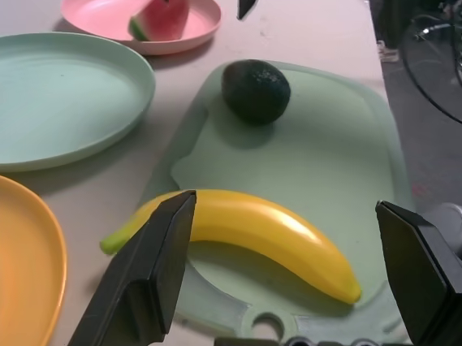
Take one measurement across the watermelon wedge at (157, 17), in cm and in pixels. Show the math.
Real size ≈ 6.6 cm
Edge pixels: (131, 17), (187, 17)
Apparent size = 187 - 131 = 56 px
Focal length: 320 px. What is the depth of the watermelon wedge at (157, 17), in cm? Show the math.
Depth = focal length * real size / apparent size = 320 * 6.6 / 56 = 37.7 cm
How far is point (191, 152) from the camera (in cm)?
27.0
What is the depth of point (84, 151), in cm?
23.2
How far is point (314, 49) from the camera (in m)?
0.43
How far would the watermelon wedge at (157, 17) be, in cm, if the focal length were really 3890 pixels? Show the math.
Depth = focal length * real size / apparent size = 3890 * 6.6 / 56 = 458.5 cm
